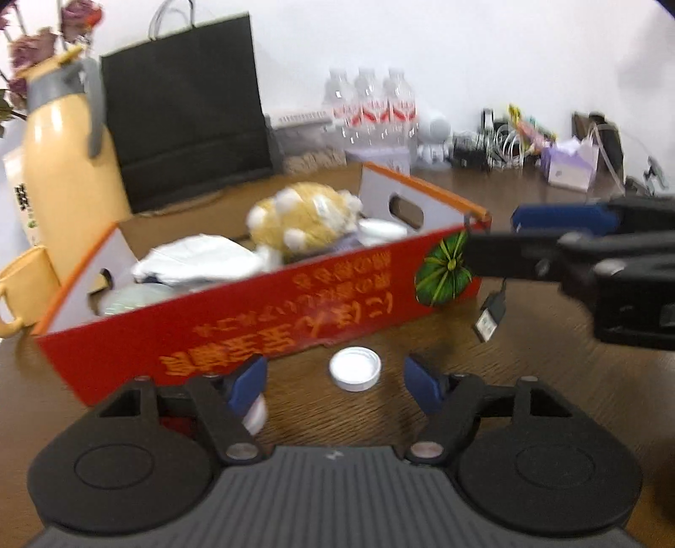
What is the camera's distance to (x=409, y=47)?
541 millimetres

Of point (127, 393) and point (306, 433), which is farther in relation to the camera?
point (306, 433)

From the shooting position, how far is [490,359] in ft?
0.61

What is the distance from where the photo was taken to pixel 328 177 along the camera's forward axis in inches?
14.95

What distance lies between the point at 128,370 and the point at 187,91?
0.41 m

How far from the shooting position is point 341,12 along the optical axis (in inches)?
18.21

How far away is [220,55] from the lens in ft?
1.18

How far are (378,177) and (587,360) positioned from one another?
0.29 meters

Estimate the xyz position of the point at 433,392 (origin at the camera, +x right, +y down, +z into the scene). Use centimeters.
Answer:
(3.4, 3.8, 10.0)

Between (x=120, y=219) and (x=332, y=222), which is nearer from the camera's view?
(x=332, y=222)

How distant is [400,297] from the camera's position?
208mm

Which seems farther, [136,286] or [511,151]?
[511,151]

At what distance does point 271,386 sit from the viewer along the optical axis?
18.8cm

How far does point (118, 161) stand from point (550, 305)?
0.58m

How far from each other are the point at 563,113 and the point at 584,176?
1.789ft

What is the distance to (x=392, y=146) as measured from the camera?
21.66 inches

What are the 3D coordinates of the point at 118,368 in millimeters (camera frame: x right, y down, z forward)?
(-137, 55, 159)

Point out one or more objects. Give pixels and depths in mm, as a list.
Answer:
- white cap [355, 368]: 183 mm
